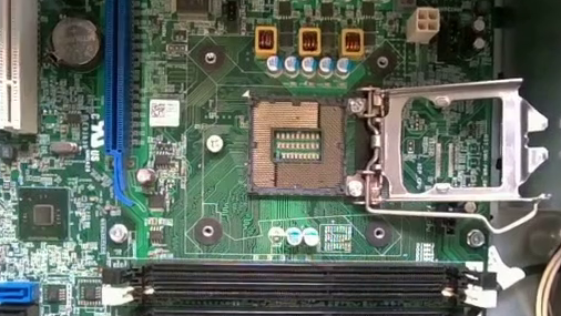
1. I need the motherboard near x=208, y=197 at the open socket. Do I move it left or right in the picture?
right
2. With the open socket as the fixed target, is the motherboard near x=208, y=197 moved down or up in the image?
up
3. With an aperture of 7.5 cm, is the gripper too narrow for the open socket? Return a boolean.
false
